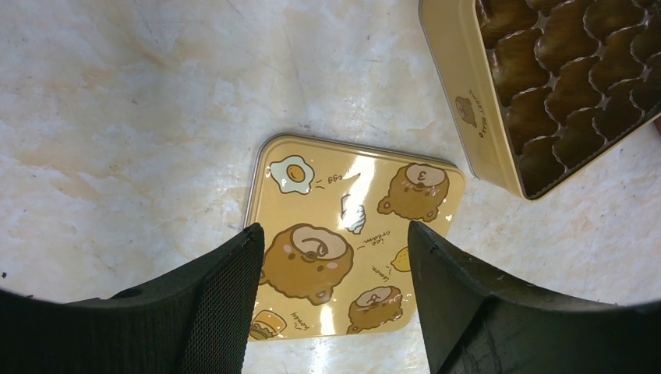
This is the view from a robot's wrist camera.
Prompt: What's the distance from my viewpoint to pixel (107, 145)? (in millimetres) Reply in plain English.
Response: Pixel (107, 145) lies at roughly 213 mm from the camera.

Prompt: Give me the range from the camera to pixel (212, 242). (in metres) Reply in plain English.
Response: The camera sees pixel (212, 242) at a depth of 0.260 m.

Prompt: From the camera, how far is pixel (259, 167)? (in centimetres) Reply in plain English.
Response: Pixel (259, 167) sits 23.9 cm from the camera.

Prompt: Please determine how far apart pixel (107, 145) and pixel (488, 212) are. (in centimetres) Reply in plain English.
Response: The estimated distance from pixel (488, 212) to pixel (107, 145) is 33.3 cm.

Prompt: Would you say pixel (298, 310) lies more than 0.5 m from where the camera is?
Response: No

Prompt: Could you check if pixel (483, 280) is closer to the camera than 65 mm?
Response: No

